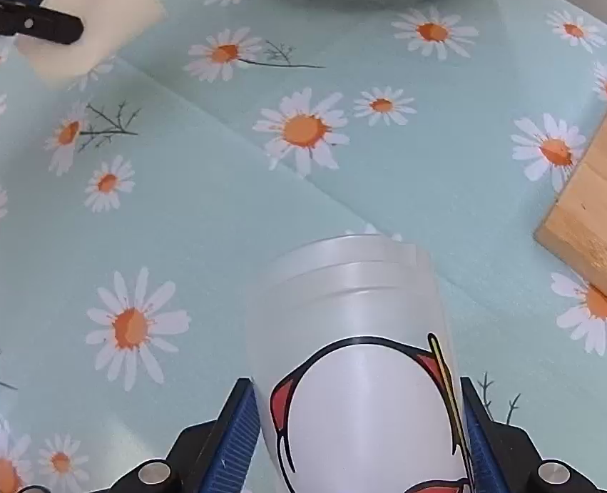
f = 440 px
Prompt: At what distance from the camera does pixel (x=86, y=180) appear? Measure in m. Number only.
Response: 0.276

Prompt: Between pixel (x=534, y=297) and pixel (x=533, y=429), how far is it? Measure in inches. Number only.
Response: 2.7

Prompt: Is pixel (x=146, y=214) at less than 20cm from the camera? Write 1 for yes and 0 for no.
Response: 0

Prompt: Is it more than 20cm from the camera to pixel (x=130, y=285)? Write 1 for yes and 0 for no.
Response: 1

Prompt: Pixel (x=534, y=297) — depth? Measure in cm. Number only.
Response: 20.7

